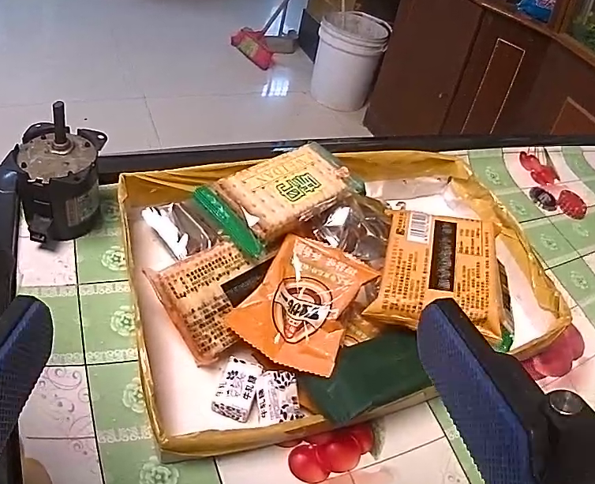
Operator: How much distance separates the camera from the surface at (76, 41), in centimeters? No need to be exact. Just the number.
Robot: 209
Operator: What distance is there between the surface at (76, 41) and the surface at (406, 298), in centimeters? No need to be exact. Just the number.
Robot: 239
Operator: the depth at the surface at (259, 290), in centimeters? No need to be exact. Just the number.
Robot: 27
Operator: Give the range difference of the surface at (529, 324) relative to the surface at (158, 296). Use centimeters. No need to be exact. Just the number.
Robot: 8
